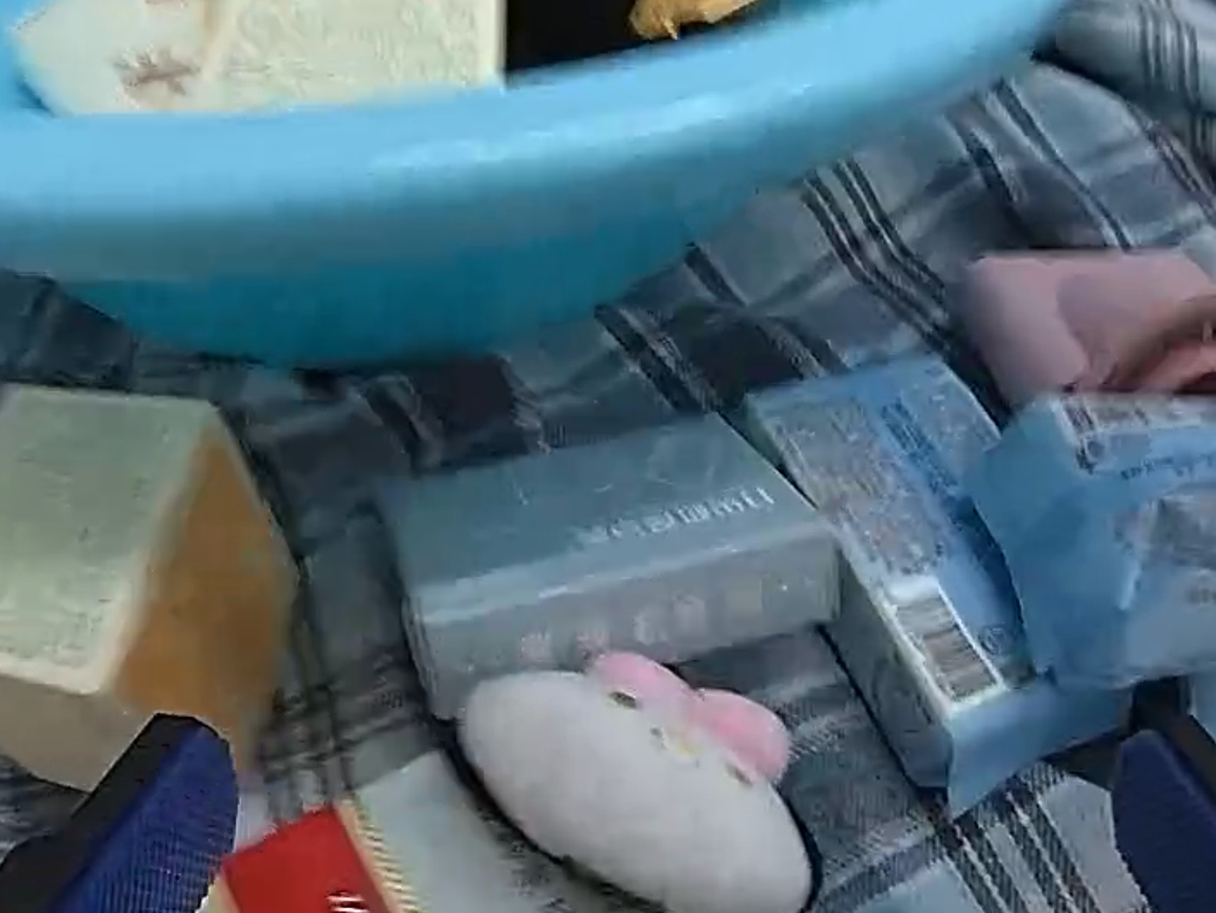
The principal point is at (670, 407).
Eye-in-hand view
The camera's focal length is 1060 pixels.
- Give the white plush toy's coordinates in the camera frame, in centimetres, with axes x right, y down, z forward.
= (-0.5, 4.2, 12.2)
